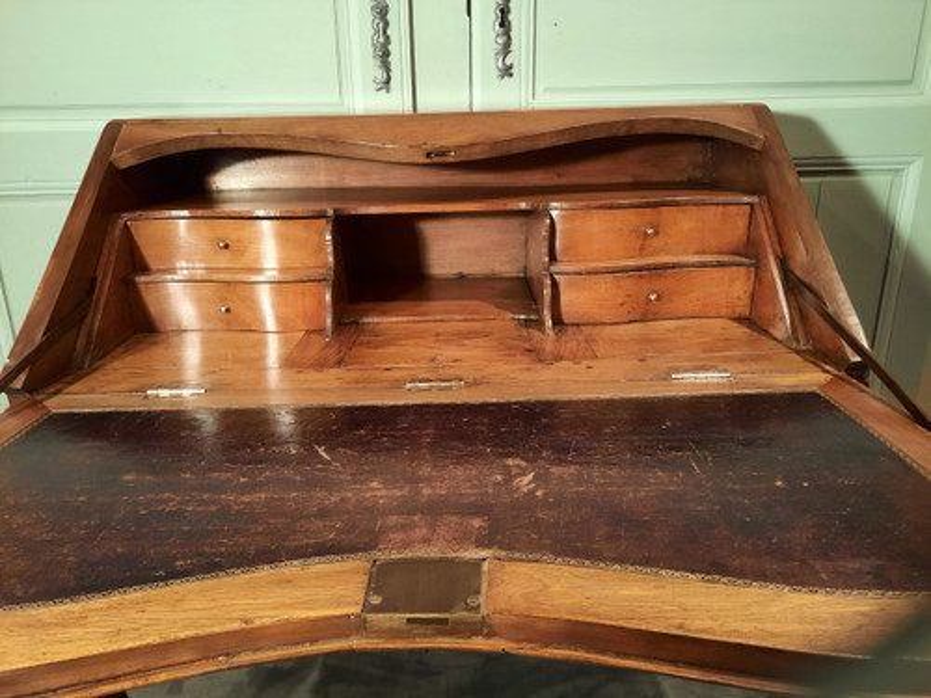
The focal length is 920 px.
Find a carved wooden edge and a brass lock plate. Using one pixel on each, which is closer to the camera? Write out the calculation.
Carved wooden edge: at (432, 133), depth ≈ 101.3 cm
Brass lock plate: at (425, 598), depth ≈ 63.6 cm
Comparison: 63.6 < 101.3
Closer: brass lock plate
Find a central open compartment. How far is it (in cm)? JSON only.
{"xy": [440, 267], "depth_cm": 118.1}
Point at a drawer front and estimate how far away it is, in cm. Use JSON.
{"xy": [654, 295], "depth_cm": 101.6}
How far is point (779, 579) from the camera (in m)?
0.633
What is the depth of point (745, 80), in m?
1.203
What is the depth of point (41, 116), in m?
1.201
